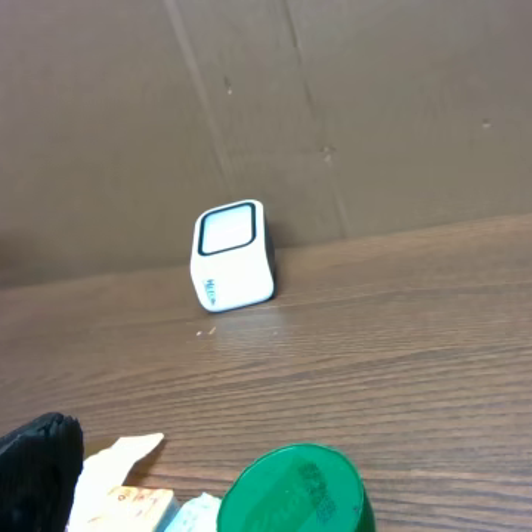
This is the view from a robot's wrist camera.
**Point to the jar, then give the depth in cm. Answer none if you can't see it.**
(294, 495), 20.9 cm

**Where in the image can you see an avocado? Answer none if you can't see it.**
none

